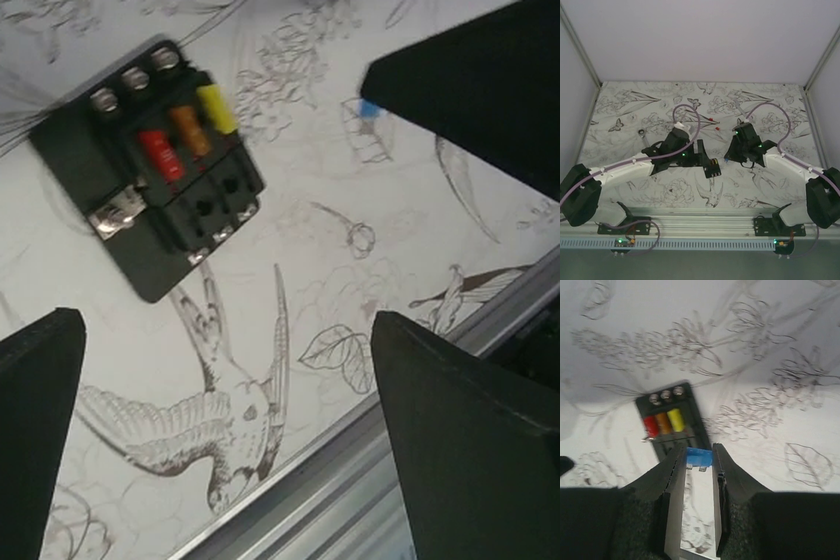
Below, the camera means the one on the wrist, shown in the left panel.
Along the approach vector, what's the offset from the TCP to the fuse box at (151, 176), in centimetres? Number only.
Answer: 8
Determine if the fuse box at (151, 176) is positioned left of the end effector.
Answer: yes
